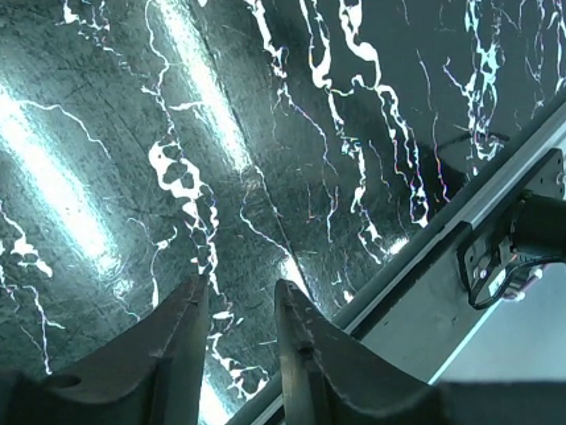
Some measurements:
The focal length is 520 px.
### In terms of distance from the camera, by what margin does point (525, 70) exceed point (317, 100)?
172 millimetres

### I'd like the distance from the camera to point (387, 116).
409 millimetres

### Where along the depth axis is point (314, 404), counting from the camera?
72 millimetres

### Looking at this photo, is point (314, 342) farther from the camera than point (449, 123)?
no

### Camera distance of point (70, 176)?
258 millimetres

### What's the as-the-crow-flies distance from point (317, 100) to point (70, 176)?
176 millimetres

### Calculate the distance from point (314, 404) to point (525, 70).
542 millimetres

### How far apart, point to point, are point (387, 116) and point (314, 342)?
338 millimetres

